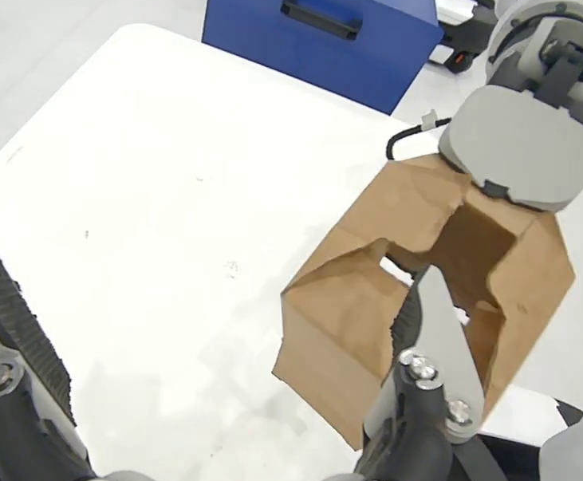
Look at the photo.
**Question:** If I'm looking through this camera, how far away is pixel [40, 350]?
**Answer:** Approx. 83 millimeters

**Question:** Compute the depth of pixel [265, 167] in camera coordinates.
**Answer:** Approx. 540 millimeters

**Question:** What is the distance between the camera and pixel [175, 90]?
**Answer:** Approx. 568 millimeters

